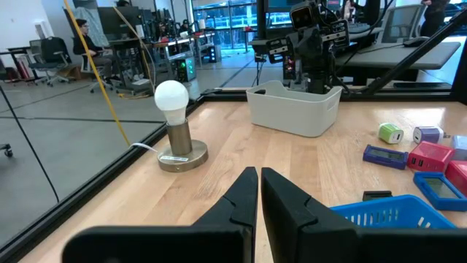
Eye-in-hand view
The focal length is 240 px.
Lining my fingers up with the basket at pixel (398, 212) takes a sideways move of 0.159 m right.
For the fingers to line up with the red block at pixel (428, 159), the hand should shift 0.281 m right.
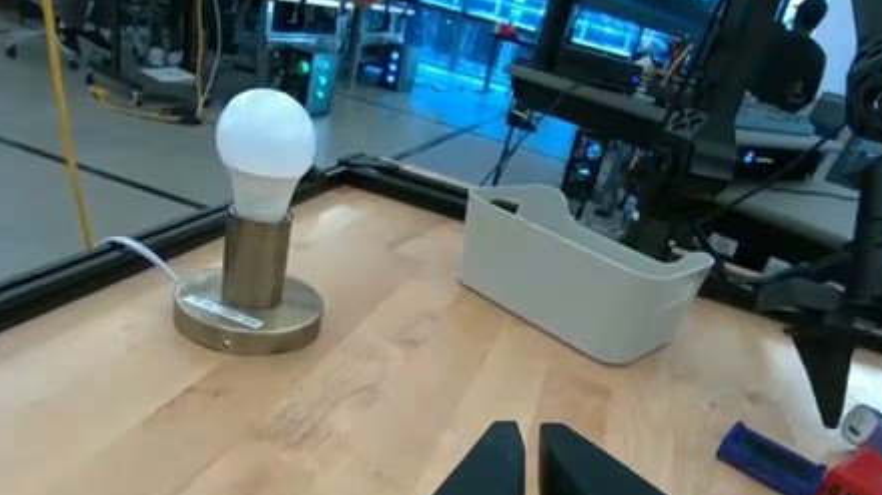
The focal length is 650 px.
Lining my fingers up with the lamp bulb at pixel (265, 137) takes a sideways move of 0.129 m left.
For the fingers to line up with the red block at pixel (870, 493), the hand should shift 0.229 m right.
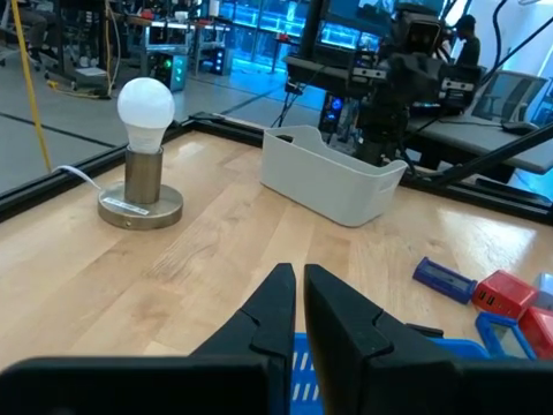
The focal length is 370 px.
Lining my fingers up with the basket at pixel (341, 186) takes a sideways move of 0.093 m right.
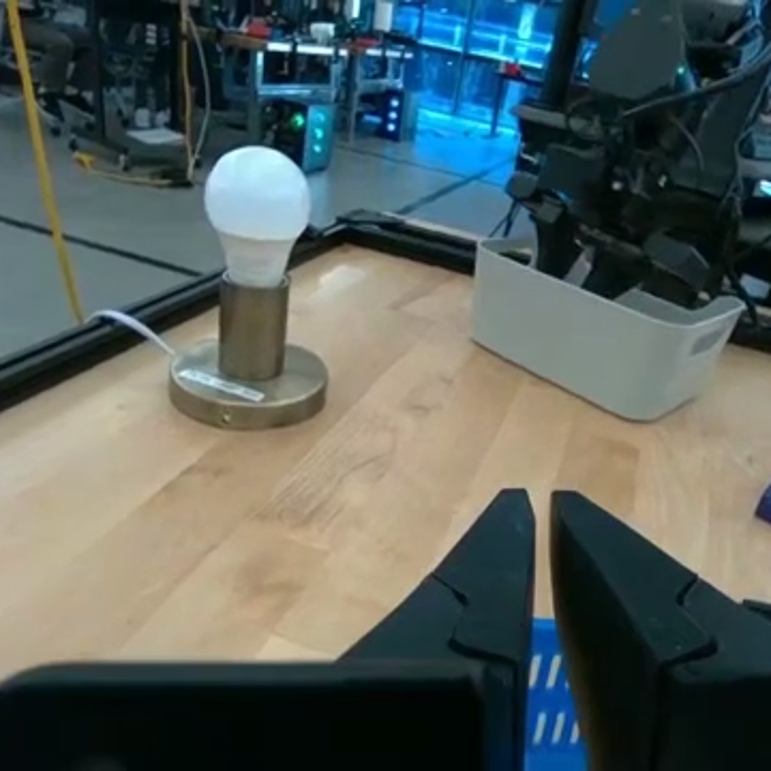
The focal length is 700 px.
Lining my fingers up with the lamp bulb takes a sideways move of 0.130 m left.
